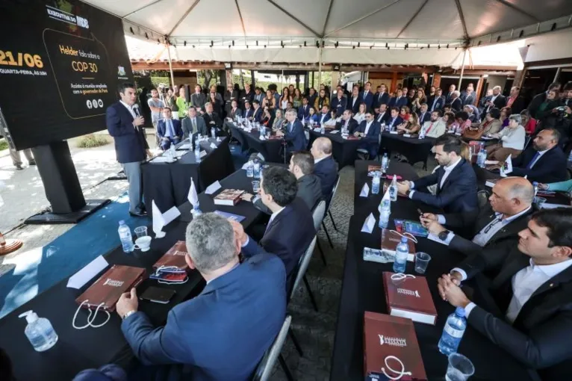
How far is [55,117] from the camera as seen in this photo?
12.4ft

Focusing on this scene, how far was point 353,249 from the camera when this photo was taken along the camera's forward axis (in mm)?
1924

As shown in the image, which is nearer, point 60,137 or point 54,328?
point 54,328

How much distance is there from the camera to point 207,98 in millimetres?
9461

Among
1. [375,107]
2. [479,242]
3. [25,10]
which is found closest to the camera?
[479,242]

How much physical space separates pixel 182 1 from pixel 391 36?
5679mm

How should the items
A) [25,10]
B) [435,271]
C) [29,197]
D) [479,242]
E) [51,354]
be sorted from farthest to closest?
[29,197] > [25,10] > [479,242] > [435,271] > [51,354]

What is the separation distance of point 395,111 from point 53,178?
7003 millimetres

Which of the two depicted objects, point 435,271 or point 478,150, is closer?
point 435,271

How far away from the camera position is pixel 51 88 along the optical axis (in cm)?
369

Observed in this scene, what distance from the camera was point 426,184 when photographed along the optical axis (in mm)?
3180

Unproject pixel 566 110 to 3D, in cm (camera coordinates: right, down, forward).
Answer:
(560, -160, 544)

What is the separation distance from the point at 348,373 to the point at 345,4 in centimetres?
750

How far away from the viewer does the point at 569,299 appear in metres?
1.17

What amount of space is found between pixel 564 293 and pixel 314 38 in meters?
8.19

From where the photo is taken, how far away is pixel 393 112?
6852 millimetres

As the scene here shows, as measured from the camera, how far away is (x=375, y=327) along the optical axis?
1249mm

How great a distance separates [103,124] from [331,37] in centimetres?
630

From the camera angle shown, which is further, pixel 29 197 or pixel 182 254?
pixel 29 197

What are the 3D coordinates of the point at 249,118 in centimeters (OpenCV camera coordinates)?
(-108, -215, 811)

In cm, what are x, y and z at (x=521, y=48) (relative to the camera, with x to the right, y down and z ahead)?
(741, -445, 857)

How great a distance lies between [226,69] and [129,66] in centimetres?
670

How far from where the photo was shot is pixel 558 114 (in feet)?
18.4
